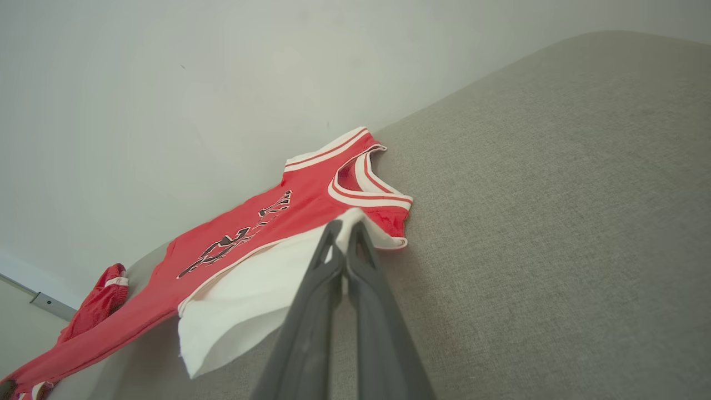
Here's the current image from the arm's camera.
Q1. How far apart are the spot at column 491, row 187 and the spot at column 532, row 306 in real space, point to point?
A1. Roughly 9.9cm in a straight line.

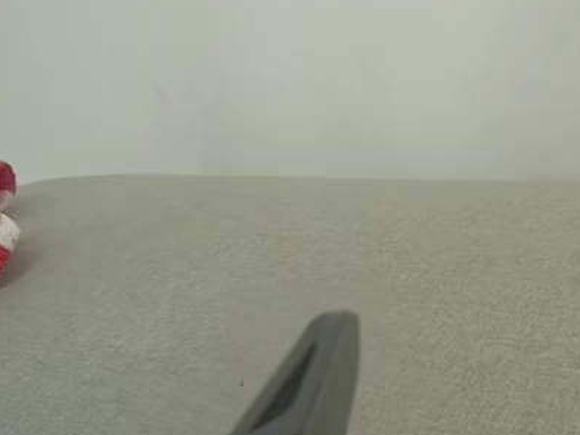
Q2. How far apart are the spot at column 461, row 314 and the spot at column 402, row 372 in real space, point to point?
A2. Roughly 3.7cm in a straight line.

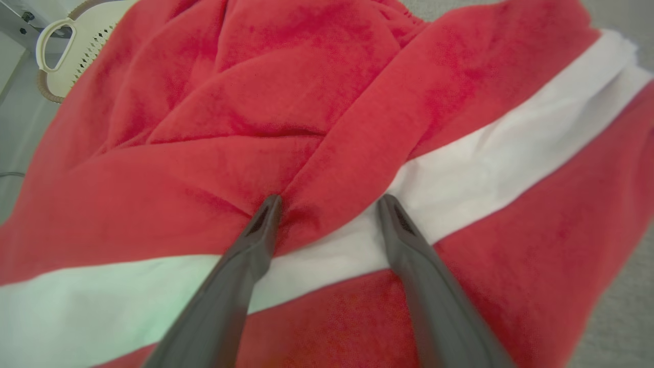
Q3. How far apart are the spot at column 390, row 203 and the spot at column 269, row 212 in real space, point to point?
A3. Roughly 4.7cm in a straight line.

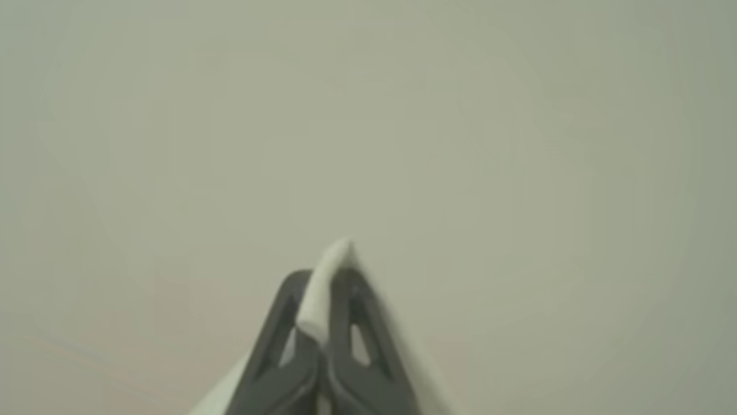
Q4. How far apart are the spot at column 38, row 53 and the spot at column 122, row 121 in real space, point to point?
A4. Roughly 6.9cm in a straight line.

